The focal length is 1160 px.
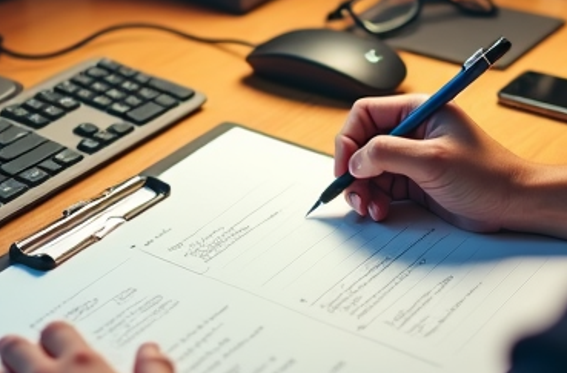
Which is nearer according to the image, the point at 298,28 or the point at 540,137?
the point at 540,137

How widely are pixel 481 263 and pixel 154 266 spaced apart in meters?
0.24

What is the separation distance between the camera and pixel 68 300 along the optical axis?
0.81 meters

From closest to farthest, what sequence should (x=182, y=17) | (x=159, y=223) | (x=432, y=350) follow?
(x=432, y=350)
(x=159, y=223)
(x=182, y=17)

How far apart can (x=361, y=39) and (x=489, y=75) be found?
0.13 meters

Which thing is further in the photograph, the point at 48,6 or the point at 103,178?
the point at 48,6

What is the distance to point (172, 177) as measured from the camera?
97 centimetres

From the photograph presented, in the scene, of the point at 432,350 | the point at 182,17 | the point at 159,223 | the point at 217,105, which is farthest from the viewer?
the point at 182,17

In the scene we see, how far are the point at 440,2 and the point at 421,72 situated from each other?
20cm

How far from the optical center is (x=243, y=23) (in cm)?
130

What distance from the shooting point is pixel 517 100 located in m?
1.11

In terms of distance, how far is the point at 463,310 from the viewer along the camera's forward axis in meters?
0.80

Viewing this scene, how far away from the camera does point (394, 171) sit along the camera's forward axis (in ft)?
3.00

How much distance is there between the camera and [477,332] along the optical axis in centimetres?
78

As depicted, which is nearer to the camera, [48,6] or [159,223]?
[159,223]

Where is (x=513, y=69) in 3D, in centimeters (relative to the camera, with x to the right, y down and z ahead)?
(23, -12, 119)

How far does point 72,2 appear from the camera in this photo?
135 cm

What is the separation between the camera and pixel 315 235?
0.90m

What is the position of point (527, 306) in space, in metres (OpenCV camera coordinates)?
(0.17, 0.08, 0.81)

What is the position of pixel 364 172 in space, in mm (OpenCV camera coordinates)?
(64, -11, 919)

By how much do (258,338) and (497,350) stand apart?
16cm

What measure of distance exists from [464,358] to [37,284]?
31 cm

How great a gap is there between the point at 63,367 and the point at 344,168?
13.4 inches
